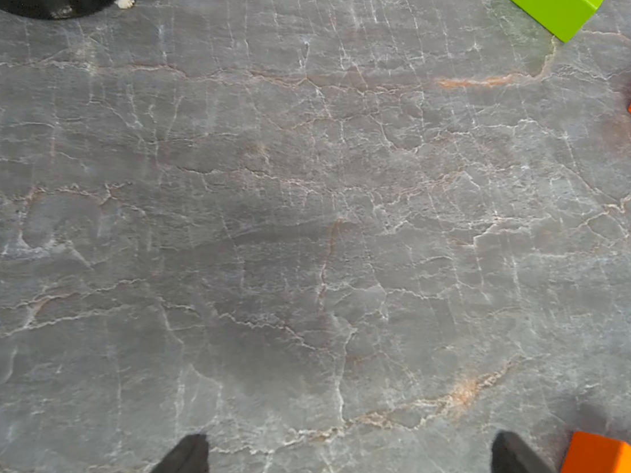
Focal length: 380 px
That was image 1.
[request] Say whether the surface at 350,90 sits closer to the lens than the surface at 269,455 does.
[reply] No.
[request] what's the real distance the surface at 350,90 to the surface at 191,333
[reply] Roughly 5.9 inches.
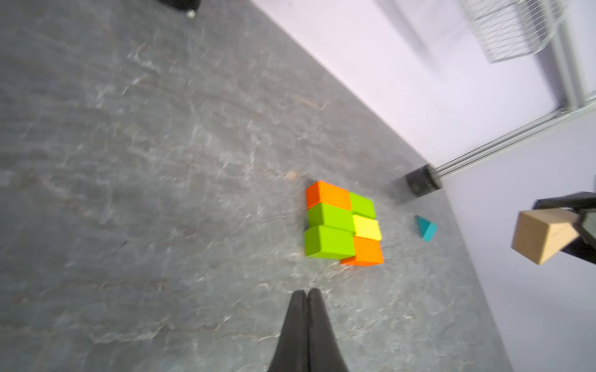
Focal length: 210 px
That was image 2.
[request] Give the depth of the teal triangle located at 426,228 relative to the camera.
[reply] Roughly 19.1 inches.
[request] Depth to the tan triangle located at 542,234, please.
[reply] Approximately 7.3 inches.
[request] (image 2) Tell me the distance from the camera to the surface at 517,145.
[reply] Approximately 27.3 inches.
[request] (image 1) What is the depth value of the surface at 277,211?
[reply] The camera is 7.8 inches from the surface at 277,211.
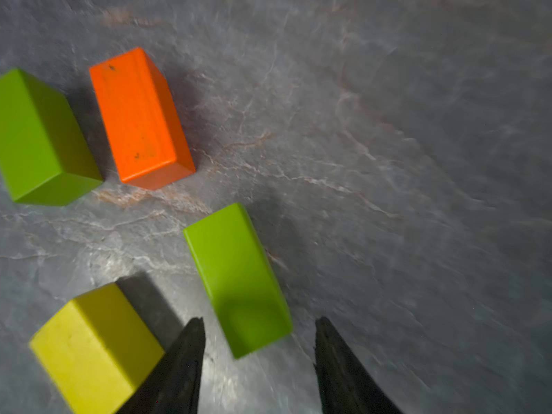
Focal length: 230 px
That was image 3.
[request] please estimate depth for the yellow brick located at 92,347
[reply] 4.0 inches, roughly.
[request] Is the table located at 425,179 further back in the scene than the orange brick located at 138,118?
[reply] Yes.
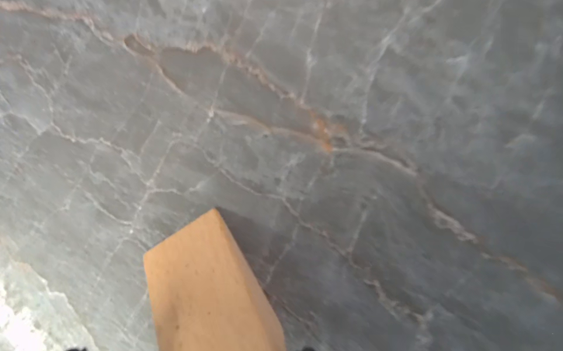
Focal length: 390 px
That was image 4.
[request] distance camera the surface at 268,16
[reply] Close to 4.9 inches.
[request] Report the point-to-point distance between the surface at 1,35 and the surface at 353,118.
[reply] It comes to 4.8 inches.
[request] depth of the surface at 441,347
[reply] It's 5.2 inches away.
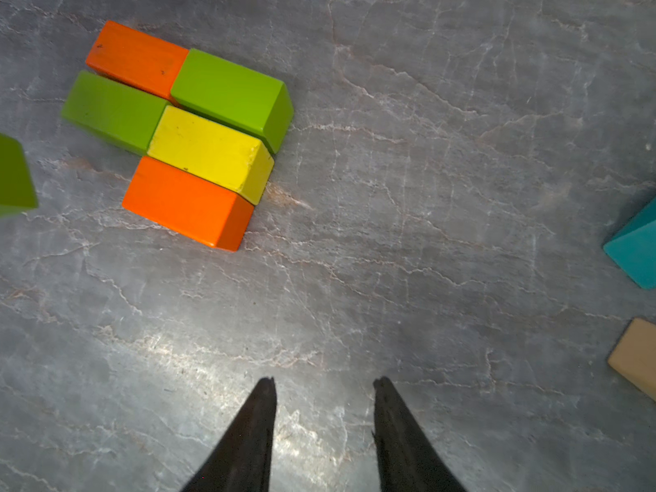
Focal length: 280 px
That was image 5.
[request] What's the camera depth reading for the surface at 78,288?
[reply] I'd say 6.9 inches.
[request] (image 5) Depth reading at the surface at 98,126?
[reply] It's 6.1 inches away.
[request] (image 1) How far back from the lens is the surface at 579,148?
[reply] Somewhere near 9.2 inches.
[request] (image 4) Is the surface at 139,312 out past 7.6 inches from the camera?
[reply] No.
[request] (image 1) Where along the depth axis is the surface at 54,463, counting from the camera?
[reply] Roughly 6.3 inches.
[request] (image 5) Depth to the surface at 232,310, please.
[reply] Maybe 6.6 inches.
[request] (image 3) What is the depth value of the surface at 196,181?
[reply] Somewhere near 5.3 inches.
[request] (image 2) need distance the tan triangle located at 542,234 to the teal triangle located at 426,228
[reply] About 12.4 inches, straight-line.
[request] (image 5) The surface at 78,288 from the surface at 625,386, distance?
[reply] approx 12.7 inches
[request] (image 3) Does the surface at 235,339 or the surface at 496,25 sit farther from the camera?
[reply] The surface at 496,25 sits farther back.
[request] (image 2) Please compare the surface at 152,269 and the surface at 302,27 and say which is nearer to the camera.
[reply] The surface at 152,269, it seems.
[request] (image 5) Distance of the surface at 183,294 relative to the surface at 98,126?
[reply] Straight line: 4.1 inches.
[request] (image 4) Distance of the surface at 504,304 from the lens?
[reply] It's about 5.2 inches away.
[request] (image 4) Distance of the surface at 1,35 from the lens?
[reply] It's 4.7 inches away.
